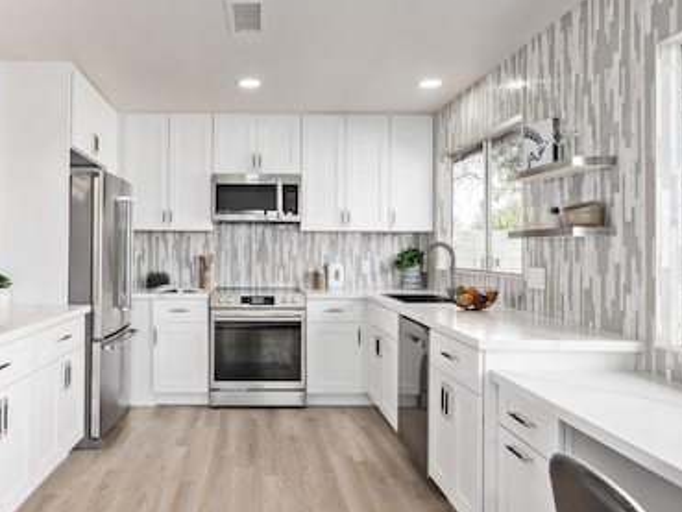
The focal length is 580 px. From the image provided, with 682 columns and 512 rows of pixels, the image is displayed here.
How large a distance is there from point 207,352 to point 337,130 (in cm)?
213

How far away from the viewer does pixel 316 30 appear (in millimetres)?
2997

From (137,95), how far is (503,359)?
3149 mm

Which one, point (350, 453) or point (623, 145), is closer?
point (623, 145)

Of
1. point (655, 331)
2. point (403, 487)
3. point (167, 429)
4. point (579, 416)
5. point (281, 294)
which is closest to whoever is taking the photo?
point (579, 416)

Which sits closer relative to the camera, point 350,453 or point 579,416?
point 579,416

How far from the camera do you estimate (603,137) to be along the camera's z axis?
267cm

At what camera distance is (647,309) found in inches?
94.5

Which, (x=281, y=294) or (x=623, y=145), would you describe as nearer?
(x=623, y=145)

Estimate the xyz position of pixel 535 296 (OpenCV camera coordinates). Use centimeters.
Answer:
(101, 21, 335)

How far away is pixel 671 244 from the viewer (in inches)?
92.3

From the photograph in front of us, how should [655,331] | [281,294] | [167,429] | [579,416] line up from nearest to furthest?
[579,416]
[655,331]
[167,429]
[281,294]

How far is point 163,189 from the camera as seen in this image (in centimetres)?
473

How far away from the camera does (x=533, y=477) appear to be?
2.17 m

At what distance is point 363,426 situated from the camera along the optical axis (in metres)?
4.27

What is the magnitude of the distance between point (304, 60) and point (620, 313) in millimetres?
2131

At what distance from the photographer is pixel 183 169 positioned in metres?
4.75

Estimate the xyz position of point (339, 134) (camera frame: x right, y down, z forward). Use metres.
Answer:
(-0.04, -1.04, 4.97)

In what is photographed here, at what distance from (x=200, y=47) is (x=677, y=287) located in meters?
2.50

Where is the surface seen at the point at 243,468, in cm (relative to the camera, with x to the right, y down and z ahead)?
(-57, 120, 332)

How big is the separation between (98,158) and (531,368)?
3090mm

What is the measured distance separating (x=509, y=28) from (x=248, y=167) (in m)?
2.38

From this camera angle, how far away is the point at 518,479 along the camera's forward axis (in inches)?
89.7
